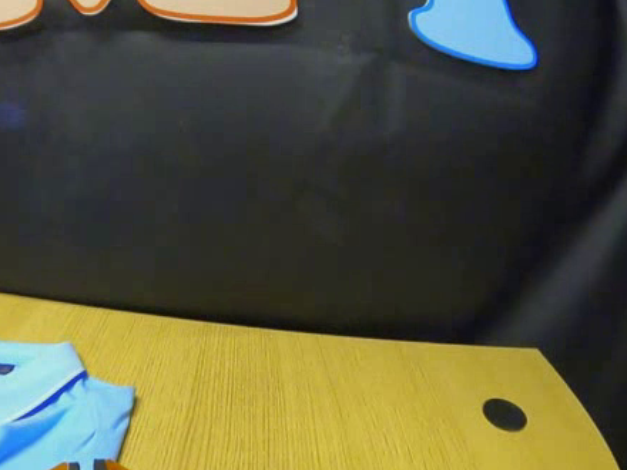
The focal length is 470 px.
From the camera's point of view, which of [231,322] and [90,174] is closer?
[90,174]

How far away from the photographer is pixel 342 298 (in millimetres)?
508

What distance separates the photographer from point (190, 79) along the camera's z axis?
397mm

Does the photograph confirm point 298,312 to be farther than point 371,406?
Yes

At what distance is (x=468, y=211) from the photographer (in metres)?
0.50

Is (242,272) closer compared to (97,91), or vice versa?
(97,91)

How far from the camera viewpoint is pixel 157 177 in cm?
41.9

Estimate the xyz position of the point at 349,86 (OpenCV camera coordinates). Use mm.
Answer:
(49, -161, 434)

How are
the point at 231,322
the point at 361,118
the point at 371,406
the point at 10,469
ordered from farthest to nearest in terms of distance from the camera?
1. the point at 231,322
2. the point at 361,118
3. the point at 371,406
4. the point at 10,469

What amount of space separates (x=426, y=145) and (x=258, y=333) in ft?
0.94

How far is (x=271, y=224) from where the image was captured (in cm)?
46.0

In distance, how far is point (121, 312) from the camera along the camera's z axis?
1.499 feet

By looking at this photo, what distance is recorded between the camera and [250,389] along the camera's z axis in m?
0.38

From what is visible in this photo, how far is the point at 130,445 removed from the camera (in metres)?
0.27

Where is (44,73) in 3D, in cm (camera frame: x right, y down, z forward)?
(-23.5, -18.5, 35.6)

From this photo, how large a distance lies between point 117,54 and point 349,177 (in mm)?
259

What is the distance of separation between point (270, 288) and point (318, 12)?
0.33 meters

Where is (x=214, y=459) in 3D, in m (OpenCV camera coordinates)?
(-0.055, 0.178, 0.284)

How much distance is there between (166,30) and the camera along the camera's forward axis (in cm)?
37.8

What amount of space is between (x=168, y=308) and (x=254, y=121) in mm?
241

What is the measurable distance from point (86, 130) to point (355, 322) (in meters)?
0.37

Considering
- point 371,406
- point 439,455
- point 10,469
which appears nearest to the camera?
point 10,469

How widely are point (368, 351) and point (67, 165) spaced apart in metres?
0.38
